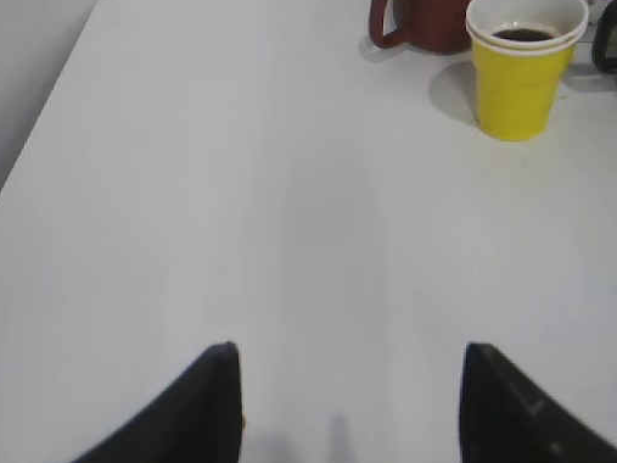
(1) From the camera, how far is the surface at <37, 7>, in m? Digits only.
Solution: 0.536
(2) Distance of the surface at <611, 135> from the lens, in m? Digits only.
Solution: 0.391
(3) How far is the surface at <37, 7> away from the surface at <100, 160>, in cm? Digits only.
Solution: 18.8
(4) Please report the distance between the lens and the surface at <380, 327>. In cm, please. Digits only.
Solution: 32.2
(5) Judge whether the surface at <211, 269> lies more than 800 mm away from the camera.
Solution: no
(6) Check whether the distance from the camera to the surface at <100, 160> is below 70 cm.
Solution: yes
